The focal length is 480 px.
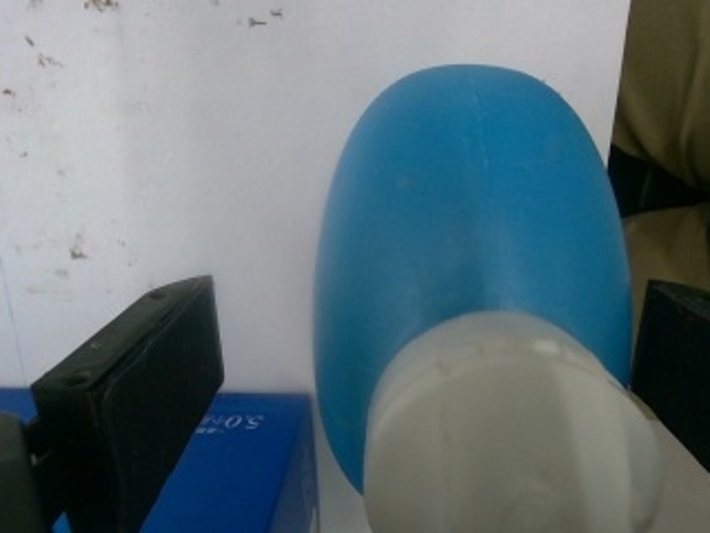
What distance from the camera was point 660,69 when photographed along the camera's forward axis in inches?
12.02

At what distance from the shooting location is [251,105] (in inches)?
8.76

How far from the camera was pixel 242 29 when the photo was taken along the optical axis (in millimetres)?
215

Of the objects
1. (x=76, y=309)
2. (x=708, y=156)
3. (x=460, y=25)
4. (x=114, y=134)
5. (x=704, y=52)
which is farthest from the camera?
(x=708, y=156)

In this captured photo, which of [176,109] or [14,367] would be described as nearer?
[176,109]

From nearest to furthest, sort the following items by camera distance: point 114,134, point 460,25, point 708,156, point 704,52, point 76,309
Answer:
1. point 460,25
2. point 114,134
3. point 76,309
4. point 704,52
5. point 708,156

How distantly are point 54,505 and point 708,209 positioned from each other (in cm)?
42.0

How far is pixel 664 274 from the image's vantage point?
13.17 inches

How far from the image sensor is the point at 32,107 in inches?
9.04

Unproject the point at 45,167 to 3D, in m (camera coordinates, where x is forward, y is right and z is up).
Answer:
(0.237, -0.148, 0.047)

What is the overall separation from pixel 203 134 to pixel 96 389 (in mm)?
186

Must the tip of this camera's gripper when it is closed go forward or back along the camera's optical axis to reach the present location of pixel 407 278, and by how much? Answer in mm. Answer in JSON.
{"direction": "back", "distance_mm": 51}

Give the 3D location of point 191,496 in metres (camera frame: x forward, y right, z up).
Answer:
(0.191, -0.064, -0.090)

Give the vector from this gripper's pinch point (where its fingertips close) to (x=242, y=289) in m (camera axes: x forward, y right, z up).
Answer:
(0.133, -0.071, -0.004)

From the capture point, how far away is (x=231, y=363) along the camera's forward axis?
25.7 centimetres

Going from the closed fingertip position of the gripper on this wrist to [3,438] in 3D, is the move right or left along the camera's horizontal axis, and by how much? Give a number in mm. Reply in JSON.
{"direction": "left", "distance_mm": 55}

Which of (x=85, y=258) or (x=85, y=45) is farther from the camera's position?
(x=85, y=258)

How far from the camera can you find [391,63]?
0.702ft

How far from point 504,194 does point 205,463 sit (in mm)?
187

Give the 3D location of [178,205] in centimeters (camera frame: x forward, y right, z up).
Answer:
(23.7, -8.5, 3.0)

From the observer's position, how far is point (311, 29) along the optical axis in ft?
0.698

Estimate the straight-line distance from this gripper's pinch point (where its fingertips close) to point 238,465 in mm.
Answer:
137

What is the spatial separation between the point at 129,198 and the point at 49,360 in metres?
0.103

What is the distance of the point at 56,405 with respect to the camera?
0.200 ft

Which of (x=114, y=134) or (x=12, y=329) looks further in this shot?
(x=12, y=329)

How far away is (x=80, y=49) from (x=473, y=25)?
17.6 cm

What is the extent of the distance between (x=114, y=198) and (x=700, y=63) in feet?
1.157
